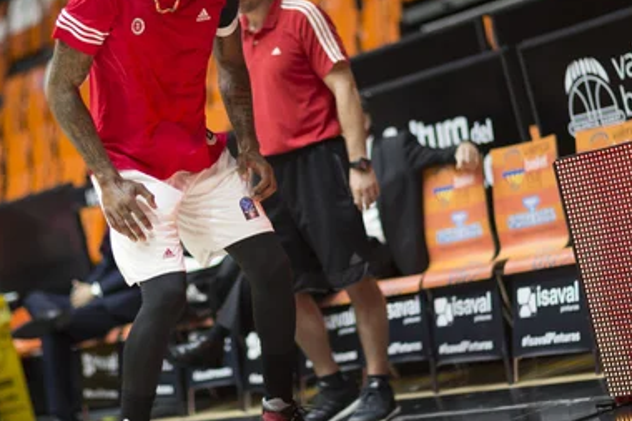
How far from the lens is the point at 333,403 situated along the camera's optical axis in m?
5.29

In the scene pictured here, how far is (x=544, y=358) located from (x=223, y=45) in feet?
9.57

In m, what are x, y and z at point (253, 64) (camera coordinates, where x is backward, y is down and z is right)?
(-5.24, -0.64, -0.27)

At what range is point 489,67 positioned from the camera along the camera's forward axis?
598cm

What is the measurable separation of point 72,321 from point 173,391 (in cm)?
75

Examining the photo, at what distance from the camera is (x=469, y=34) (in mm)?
6725

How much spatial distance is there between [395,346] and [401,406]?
49 cm

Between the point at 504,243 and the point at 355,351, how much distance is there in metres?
0.96

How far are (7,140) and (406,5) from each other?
6139mm

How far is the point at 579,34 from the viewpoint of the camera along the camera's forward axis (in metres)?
5.59

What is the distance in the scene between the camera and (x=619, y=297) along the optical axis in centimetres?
410

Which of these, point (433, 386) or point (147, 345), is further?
point (433, 386)

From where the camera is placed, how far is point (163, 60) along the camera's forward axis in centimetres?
379

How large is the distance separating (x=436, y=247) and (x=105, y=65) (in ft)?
8.91

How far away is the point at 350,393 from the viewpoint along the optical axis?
5.36 m

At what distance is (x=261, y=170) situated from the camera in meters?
4.14

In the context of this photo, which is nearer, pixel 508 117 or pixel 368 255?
pixel 368 255

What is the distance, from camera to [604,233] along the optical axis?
4.11 m

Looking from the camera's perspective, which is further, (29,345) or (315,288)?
(29,345)

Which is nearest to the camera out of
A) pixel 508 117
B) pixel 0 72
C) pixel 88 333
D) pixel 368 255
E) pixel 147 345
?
pixel 147 345

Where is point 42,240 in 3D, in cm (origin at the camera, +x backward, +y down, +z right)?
(-818, 21, -189)

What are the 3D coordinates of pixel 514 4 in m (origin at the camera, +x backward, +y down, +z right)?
(-6.50, -1.12, 1.08)

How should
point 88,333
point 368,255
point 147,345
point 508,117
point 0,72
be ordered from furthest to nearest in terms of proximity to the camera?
point 0,72, point 88,333, point 508,117, point 368,255, point 147,345
